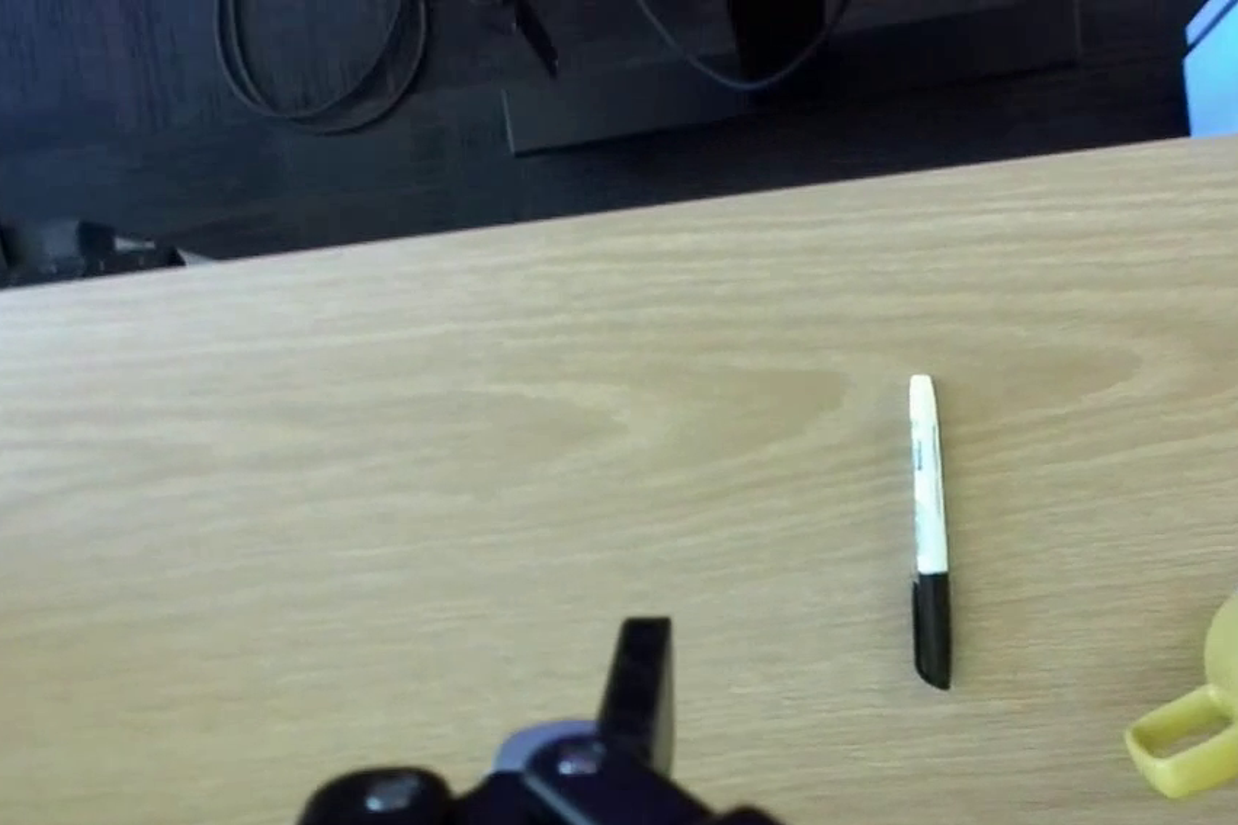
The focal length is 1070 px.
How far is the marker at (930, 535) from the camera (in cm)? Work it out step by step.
True size ≈ 13.7 cm
Edge pixels: (928, 376), (932, 684)
Size in the image = √((932 - 928)² + (684 - 376)²) = 308 px
Depth = focal length × true size / size in the image = 1070 × 13.7 / 308 = 47.6 cm
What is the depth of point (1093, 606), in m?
0.479
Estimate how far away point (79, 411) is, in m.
0.502
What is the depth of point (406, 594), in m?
0.500
